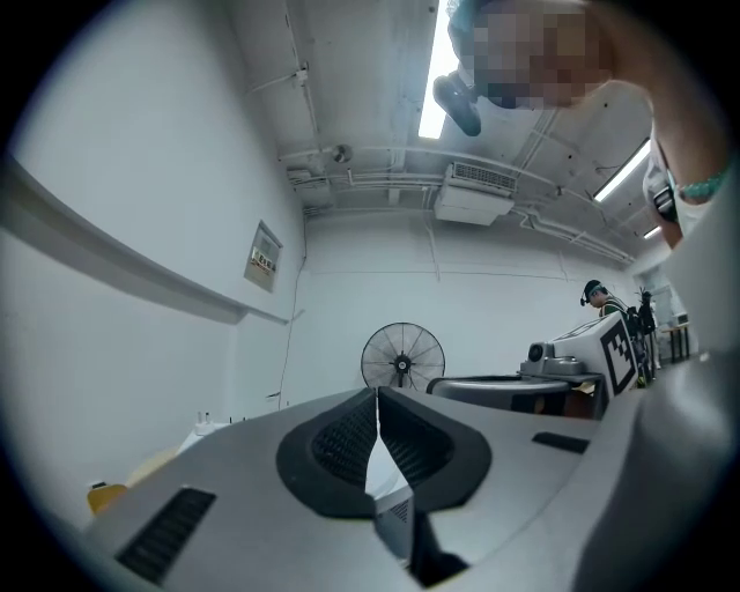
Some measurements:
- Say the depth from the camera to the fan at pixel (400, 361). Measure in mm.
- 1551 mm, roughly.
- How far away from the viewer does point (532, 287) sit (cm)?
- Somewhere near 200 cm.
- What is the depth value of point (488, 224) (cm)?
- I'd say 213 cm.
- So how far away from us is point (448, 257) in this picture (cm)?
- Close to 212 cm.
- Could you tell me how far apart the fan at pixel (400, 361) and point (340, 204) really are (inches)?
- Somewhere around 84 in.
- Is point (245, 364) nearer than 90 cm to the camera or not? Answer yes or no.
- No
